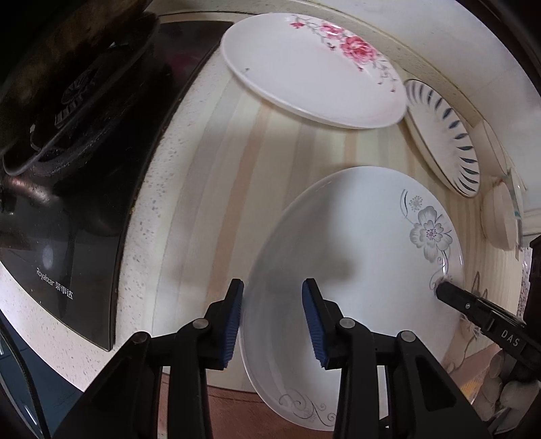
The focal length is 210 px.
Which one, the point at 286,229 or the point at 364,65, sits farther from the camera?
the point at 364,65

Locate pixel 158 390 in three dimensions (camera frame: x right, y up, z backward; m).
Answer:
(-0.043, -0.060, -0.052)

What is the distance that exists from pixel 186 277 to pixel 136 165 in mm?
104

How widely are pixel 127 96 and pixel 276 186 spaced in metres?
0.176

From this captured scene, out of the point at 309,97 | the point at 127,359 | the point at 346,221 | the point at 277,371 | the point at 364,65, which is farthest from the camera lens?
the point at 364,65

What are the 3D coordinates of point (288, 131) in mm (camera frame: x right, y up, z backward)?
(15, 90, -172)

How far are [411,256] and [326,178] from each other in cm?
11.9

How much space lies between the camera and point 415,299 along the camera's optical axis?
0.519ft

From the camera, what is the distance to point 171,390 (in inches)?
1.66

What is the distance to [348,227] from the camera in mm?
151

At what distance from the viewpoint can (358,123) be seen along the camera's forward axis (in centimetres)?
17.0

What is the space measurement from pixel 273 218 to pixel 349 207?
0.192ft

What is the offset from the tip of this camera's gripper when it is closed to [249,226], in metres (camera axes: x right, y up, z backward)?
(-0.017, 0.038, -0.027)

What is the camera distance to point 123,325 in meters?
0.129

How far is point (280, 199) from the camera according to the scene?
0.536 ft

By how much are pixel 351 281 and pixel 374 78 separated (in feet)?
0.886

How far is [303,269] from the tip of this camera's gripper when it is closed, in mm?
26

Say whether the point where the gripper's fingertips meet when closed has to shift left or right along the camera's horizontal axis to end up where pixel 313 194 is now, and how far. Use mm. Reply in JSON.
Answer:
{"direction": "right", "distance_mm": 26}

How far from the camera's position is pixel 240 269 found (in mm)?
152

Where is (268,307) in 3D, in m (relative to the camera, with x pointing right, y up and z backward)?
(-0.002, -0.047, -0.122)

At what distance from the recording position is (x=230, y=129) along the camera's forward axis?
163 mm

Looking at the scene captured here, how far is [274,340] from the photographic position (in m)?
0.120

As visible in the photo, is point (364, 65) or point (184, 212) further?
point (364, 65)

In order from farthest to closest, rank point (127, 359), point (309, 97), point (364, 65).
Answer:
1. point (364, 65)
2. point (309, 97)
3. point (127, 359)

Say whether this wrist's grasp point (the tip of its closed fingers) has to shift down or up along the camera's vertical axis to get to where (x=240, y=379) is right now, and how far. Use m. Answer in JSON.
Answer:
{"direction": "down", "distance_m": 0.090}

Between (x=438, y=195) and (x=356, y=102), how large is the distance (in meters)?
0.155

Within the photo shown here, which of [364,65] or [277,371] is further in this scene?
[364,65]
